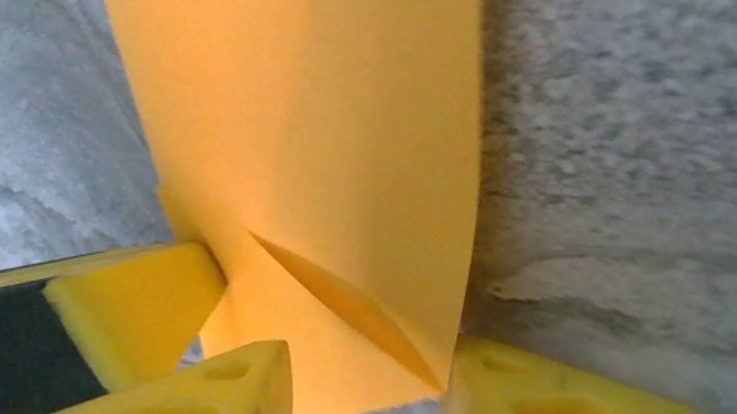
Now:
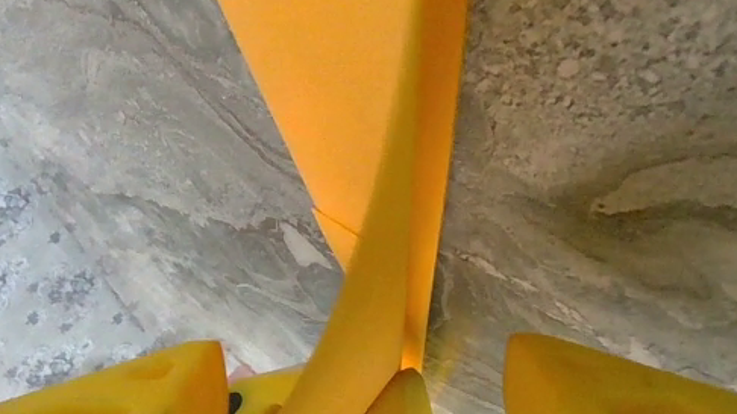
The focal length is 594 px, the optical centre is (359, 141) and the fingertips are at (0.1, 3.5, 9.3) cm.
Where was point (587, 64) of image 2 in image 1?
[509, 143]
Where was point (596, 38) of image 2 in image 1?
[523, 119]
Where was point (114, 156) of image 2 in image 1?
[7, 144]
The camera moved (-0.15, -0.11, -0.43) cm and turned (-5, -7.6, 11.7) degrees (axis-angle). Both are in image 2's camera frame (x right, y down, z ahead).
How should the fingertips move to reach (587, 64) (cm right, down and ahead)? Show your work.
Match in image 1: (509, 143)
Lens distortion: small
Without the rotation = (509, 143) rotated by (5, 7.6, -11.7) degrees = (589, 50)
Disparity in y = 50 − 64 = -14 px
Pixels from centre = 50 − 141 = -91 px
Depth = (focal length × move down − pixels from centre × move ahead) ÷ disparity = (594 × (-0.11) − (-91) × (-0.43)) ÷ (-14) = (-65.34 − 39.13) ÷ (-14) = -104.47 ÷ (-14) = 7.5 cm
Right of the camera = (x − centre x) × depth ÷ focal length = (587 − 359) × 7.5 ÷ 594 = 2.9 cm
Down from the camera = (y − centre y) × depth ÷ focal length = (64 − 141) × 7.5 ÷ 594 = -1.0 cm
From the fingertips = (right, down, depth) − fingertips = (2.9, -1.0, 7.5) − (0.1, 3.5, 9.3) = (2.8, -4.5, -1.8) cm
Between the fingers? no
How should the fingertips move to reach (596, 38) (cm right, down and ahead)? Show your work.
Match in image 1: (523, 119)
Lens distortion: small
Without the rotation = (523, 119) rotated by (5, 7.6, -11.7) degrees = (599, 22)
Disparity in y = 22 − 38 = -16 px
Pixels from centre = 22 − 141 = -119 px
Depth = (focal length × move down − pixels from centre × move ahead) ÷ disparity = (594 × (-0.11) − (-119) × (-0.43)) ÷ (-16) = (-65.34 − 51.17) ÷ (-16) = -116.51 ÷ (-16) = 7.3 cm
Right of the camera = (x − centre x) × depth ÷ focal length = (596 − 359) × 7.3 ÷ 594 = 2.9 cm
Down from the camera = (y − centre y) × depth ÷ focal length = (38 − 141) × 7.3 ÷ 594 = -1.3 cm
From the fingertips = (right, down, depth) − fingertips = (2.9, -1.3, 7.3) − (0.1, 3.5, 9.3) = (2.8, -4.8, -2.0) cm
Between the fingers? no
